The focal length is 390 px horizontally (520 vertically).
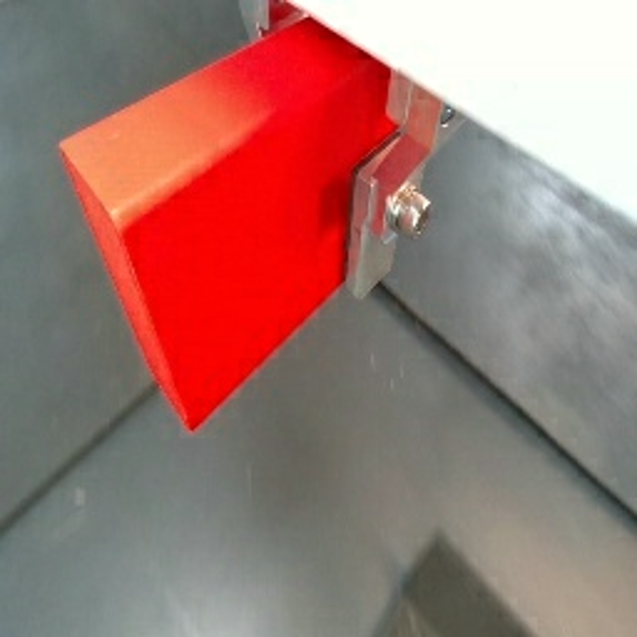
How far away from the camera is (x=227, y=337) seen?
0.112 m

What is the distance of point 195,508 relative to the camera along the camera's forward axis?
271 mm

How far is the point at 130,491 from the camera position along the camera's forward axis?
0.272 m

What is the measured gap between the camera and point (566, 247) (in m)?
0.299

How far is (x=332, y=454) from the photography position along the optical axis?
295 millimetres

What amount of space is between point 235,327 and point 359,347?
237 mm

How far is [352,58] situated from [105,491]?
0.882 feet

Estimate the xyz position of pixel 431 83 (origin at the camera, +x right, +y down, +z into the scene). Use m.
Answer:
(0.024, -0.036, 0.078)

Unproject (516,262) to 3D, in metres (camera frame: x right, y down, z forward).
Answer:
(0.166, -0.036, 0.313)

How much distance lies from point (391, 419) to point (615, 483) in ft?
0.543

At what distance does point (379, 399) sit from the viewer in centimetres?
31.8

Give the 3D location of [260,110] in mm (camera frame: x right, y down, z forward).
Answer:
(-12, -38, 92)

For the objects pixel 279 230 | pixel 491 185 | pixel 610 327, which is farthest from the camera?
pixel 491 185

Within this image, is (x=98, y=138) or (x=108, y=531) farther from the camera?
(x=108, y=531)

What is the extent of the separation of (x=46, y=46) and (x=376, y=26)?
0.267 metres

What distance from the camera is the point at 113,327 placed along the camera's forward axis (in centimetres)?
28.3

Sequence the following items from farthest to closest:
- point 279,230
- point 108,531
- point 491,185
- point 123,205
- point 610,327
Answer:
point 491,185, point 610,327, point 108,531, point 279,230, point 123,205

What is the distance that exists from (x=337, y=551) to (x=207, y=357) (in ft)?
0.640

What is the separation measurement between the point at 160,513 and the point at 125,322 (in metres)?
0.107

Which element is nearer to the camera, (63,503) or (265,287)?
(265,287)

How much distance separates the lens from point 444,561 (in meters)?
0.235

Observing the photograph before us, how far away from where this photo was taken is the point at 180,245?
0.289ft

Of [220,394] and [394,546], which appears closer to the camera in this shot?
[220,394]
